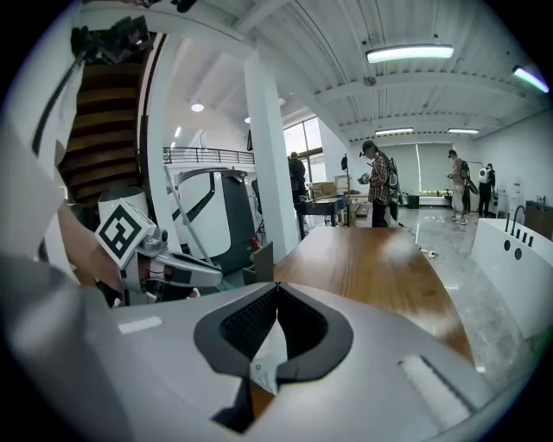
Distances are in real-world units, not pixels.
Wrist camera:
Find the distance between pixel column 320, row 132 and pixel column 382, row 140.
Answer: 277 cm.
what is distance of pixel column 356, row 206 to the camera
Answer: 419 cm.
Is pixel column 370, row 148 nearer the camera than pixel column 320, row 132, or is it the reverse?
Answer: Pixel column 370, row 148.
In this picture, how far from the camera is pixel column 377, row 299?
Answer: 26 cm.
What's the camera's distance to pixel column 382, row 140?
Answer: 369 cm.
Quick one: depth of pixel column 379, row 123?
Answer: 265 cm.
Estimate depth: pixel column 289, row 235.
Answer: 120 cm.
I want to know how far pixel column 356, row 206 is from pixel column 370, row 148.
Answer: 317 cm.
